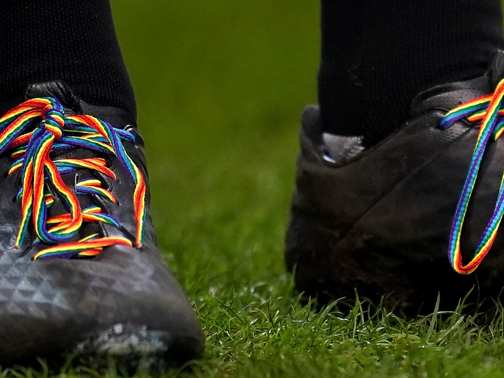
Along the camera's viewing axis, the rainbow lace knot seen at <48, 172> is 57 cm out.
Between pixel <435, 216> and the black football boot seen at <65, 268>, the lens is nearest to the black football boot seen at <65, 268>.
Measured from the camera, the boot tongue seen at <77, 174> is 58 cm away.
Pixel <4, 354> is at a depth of 54 cm.
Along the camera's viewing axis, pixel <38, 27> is 61 cm out.
